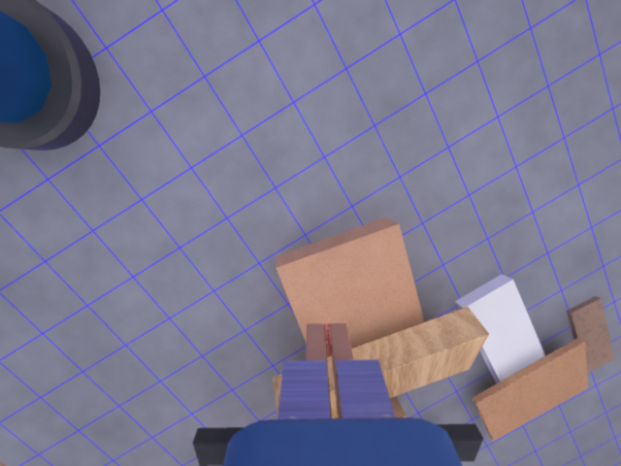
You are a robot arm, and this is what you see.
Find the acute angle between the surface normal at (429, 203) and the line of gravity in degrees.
0°
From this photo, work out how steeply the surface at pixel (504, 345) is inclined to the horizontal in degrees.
0°
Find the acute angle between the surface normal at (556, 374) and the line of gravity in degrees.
11°
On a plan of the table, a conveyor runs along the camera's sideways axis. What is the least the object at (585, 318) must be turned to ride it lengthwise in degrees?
63°
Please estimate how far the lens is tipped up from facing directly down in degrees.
15°
